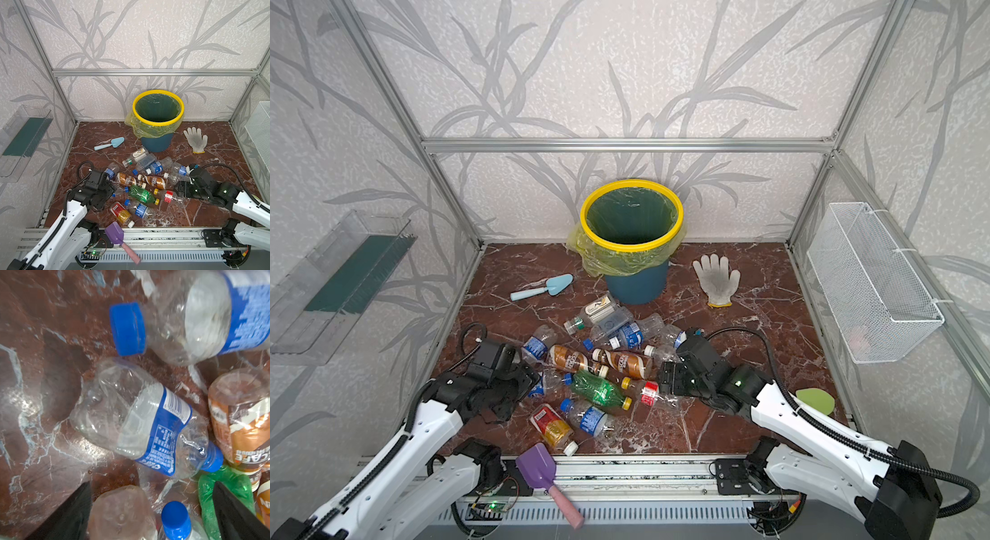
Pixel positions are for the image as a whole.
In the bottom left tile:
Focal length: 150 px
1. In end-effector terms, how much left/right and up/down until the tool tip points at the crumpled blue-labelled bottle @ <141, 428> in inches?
Jog 0.2 inches left and 1.1 inches up.
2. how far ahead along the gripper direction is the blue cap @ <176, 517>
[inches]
1.2 inches.
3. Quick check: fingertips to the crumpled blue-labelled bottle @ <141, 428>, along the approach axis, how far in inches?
About 0.9 inches.
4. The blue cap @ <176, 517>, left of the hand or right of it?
Right, as far as I can tell.
